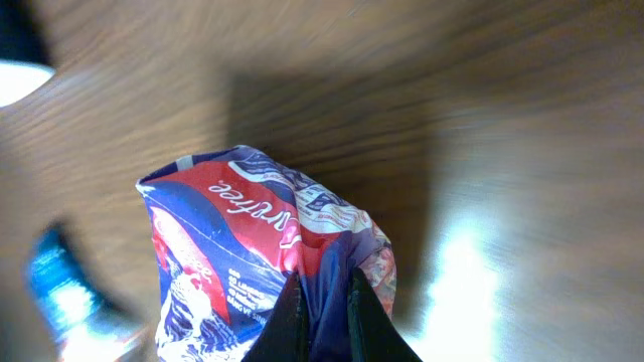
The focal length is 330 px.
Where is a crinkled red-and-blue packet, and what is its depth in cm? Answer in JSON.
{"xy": [254, 225], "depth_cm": 10.3}
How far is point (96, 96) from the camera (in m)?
0.219
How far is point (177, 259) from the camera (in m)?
0.118
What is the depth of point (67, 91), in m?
0.231
